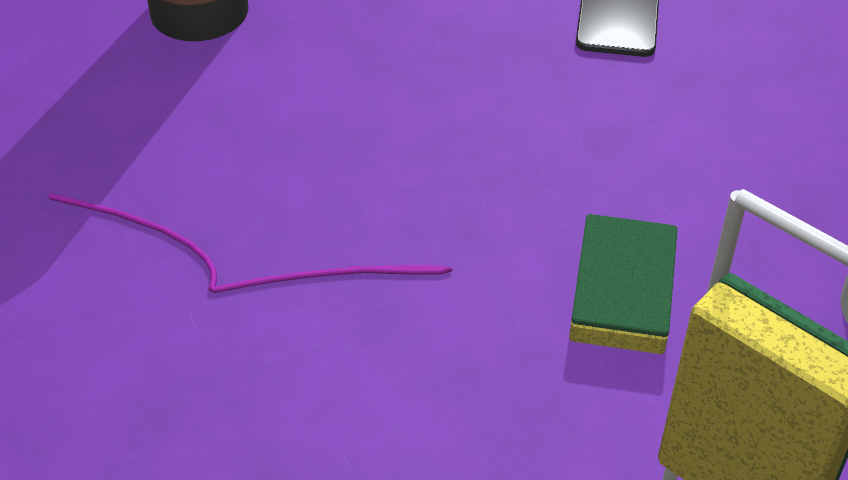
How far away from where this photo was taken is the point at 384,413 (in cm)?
93.0

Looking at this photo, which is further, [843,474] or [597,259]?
[597,259]

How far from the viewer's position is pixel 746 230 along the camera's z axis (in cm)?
104.5

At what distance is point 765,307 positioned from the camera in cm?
53.9

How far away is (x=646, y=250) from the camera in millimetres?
995

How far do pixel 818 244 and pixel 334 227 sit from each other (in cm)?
58.5

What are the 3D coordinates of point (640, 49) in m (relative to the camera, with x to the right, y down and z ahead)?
(0.187, -0.165, 1.179)

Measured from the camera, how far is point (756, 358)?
1.731 ft

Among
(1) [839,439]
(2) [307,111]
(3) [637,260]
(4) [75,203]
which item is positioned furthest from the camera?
(2) [307,111]

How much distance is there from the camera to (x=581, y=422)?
3.034ft

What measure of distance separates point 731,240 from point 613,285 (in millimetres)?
441

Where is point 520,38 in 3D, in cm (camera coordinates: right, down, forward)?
(8.5, -17.7, 120.1)

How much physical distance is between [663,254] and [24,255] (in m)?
0.476

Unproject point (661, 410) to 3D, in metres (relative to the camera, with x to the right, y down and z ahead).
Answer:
(0.162, 0.116, 0.932)

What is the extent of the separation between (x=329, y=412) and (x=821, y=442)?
458 mm

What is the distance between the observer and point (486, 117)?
1131 millimetres

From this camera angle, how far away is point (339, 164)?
3.587 ft

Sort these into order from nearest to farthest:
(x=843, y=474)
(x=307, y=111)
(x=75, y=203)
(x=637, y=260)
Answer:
(x=843, y=474) → (x=637, y=260) → (x=75, y=203) → (x=307, y=111)

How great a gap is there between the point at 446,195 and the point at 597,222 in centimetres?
12.6

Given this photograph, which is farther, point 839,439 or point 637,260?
point 637,260

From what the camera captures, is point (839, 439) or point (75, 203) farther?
point (75, 203)

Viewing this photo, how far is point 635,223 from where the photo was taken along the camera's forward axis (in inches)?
39.91

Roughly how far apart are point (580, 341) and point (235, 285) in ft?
0.835
